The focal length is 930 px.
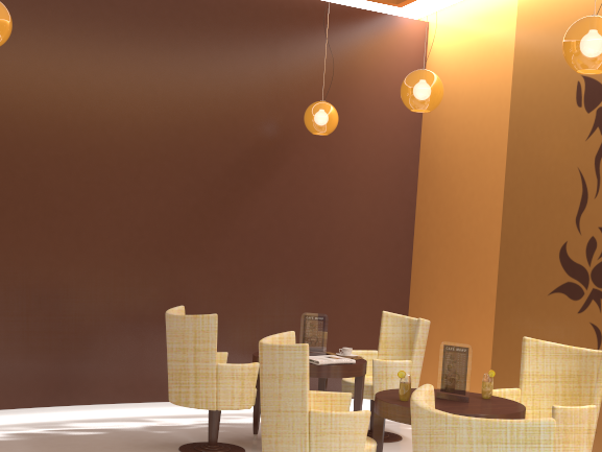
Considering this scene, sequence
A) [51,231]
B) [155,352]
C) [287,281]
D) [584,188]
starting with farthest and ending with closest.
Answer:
[287,281], [155,352], [51,231], [584,188]

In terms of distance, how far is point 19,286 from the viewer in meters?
7.30

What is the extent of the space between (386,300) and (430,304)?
49 cm

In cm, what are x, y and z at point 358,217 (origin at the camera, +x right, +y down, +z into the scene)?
(55, -8, 882)

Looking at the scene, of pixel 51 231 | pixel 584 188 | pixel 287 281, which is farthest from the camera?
pixel 287 281

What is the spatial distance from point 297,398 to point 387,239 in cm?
438

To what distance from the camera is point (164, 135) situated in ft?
26.2

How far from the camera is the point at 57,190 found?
7487 millimetres

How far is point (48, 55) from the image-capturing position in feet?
24.4

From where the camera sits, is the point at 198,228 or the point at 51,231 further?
the point at 198,228

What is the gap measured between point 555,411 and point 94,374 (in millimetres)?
3974

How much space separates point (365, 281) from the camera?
8.85 meters

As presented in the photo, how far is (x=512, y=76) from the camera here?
7.67 m

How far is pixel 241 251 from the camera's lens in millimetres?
8339

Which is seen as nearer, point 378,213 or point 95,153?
point 95,153

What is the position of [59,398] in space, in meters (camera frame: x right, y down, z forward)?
(-1.94, 1.39, 7.51)

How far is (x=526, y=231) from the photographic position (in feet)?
24.0

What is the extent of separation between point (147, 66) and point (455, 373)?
4031 millimetres

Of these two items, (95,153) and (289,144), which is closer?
(95,153)

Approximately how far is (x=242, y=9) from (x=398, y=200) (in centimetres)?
230

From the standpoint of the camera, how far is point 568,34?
4670 mm

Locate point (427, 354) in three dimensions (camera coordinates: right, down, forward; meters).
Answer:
(1.19, 1.21, 8.62)

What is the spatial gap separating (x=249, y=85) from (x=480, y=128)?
2.08 metres
